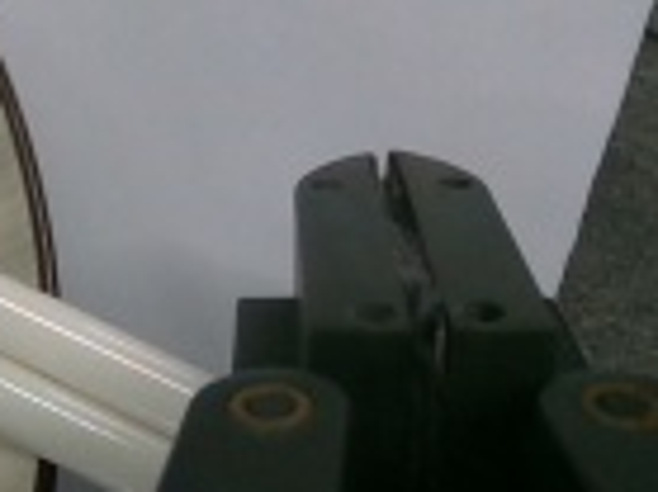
Can you measure the surface at (489,16) to the surface at (281,484)?

About 105 mm.

Can you measure the surface at (291,428) to the surface at (376,399)?

About 13 mm.

Can you measure the surface at (92,87) to the surface at (617,73)?

About 78 mm.

